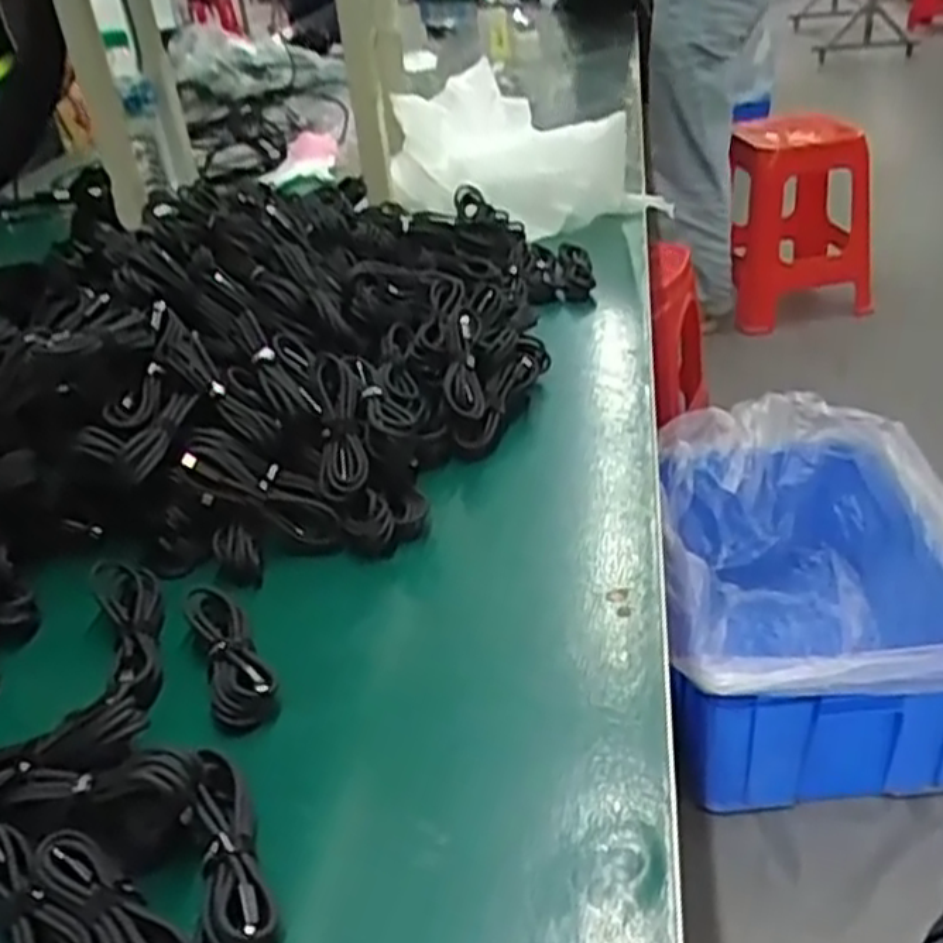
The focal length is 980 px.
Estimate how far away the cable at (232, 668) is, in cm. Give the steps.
Endpoints: (207, 586), (246, 732)
True span ≈ 8.8 cm
Apparent span = √((246 - 207)² + (732 - 586)²) = 151 px
Distance = focal length × true span / apparent span = 980 × 8.8 / 151 = 57.1 cm
